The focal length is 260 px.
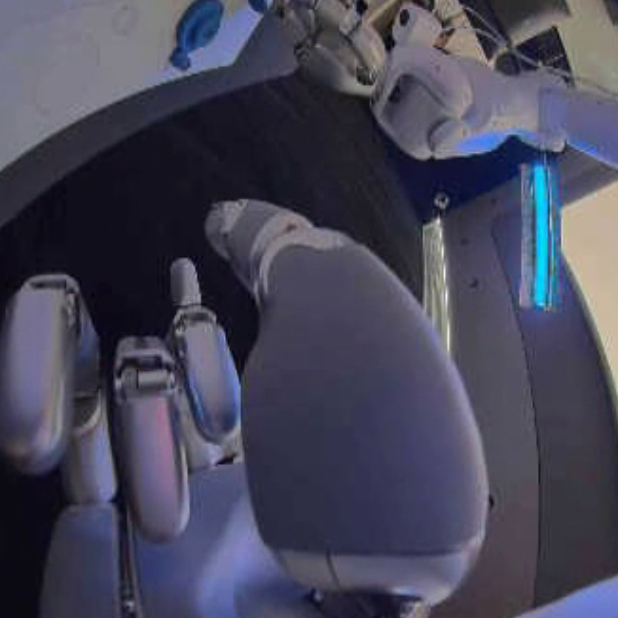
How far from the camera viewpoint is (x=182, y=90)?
305mm

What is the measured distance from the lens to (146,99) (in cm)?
24.6

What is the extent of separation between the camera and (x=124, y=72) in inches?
6.49

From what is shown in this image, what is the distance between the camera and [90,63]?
0.391 feet

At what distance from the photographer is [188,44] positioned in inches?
7.82

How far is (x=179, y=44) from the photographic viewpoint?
0.638ft

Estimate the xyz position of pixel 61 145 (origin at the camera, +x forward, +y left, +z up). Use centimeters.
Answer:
(16.0, 24.8, 14.3)

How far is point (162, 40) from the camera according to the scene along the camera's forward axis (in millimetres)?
176

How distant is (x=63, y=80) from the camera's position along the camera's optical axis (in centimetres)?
10.6

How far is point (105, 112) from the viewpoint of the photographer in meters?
0.194
